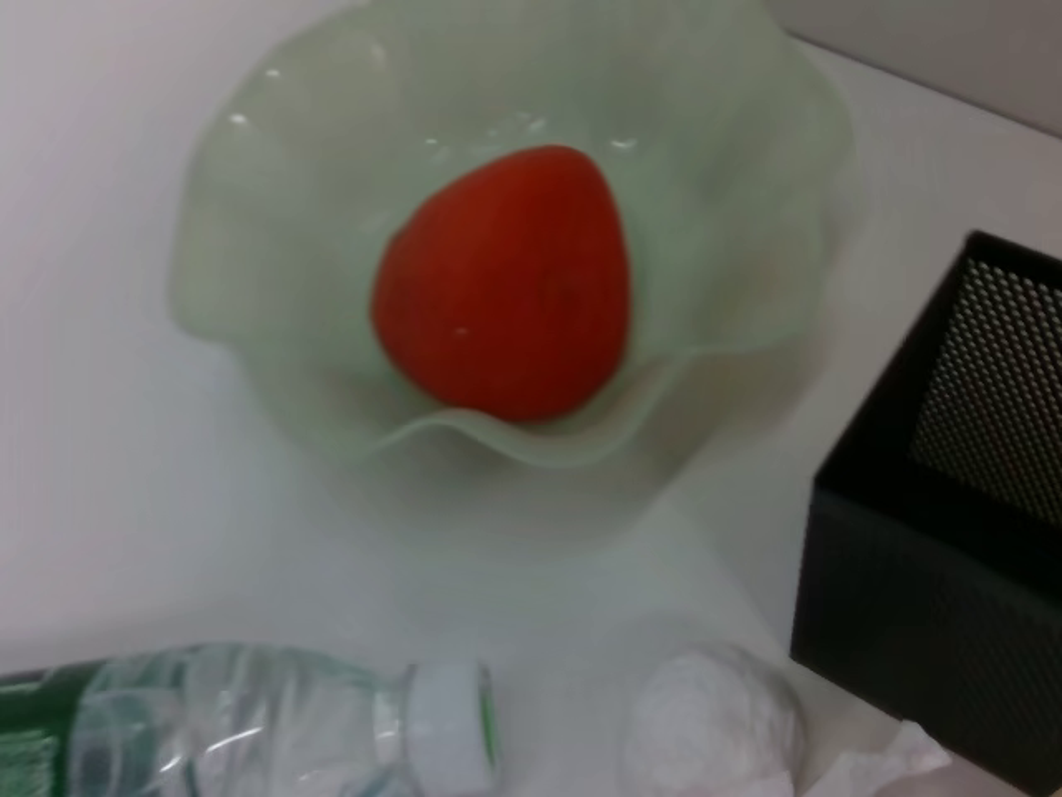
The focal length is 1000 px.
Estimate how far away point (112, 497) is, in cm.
34.6
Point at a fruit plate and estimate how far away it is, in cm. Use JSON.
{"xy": [251, 185], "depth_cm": 36.0}
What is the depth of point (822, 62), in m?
0.40
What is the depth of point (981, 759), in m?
0.25
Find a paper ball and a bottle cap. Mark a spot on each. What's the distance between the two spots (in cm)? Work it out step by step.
Paper ball: pixel (714, 724), depth ≈ 27.3 cm
Bottle cap: pixel (450, 724), depth ≈ 24.9 cm
Gap across the image ≈ 6.9 cm
Depth gap = 27.3 - 24.9 = 2.4 cm
Straight-line distance = √(gap across the image² + depth gap²) = √(6.9² + 2.4²) = 7.3 cm
